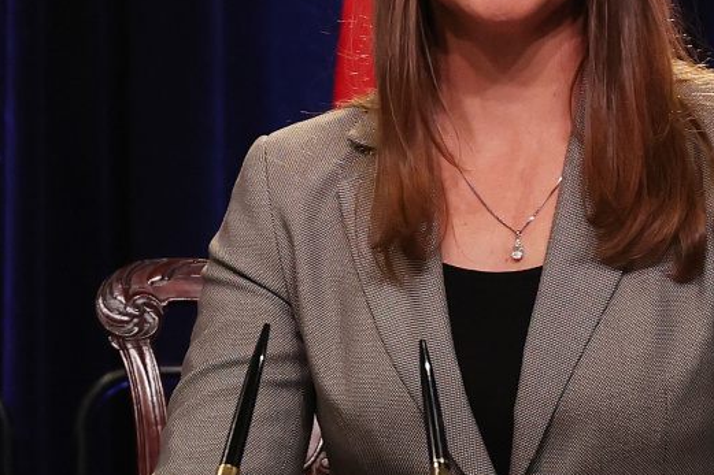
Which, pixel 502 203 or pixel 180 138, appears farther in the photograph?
pixel 180 138

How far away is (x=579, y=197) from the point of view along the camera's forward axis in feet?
10.1

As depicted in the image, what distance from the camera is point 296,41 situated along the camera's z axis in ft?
20.6

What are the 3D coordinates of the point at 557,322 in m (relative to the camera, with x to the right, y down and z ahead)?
(0.19, 0.08, 2.92)

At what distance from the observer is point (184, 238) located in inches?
244

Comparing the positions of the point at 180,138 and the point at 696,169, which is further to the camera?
the point at 180,138

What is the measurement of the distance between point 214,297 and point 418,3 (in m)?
0.40

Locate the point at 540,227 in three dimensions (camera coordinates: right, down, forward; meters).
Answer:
(0.19, -0.01, 3.14)

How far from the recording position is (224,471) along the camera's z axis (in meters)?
1.98

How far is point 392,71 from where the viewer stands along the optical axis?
3.32 metres

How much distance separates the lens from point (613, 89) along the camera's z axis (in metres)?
3.17

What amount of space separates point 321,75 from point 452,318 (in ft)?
10.6

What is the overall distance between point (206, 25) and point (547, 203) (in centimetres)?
310

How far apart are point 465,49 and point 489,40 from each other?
5 centimetres

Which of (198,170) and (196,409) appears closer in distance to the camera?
(196,409)

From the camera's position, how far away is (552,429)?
2.87 meters

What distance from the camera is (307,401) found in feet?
10.6

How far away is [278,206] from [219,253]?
84 mm

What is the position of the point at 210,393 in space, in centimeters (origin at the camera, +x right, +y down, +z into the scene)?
(-14, 15, 307)

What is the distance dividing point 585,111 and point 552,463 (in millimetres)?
476

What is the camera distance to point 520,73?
3311 mm
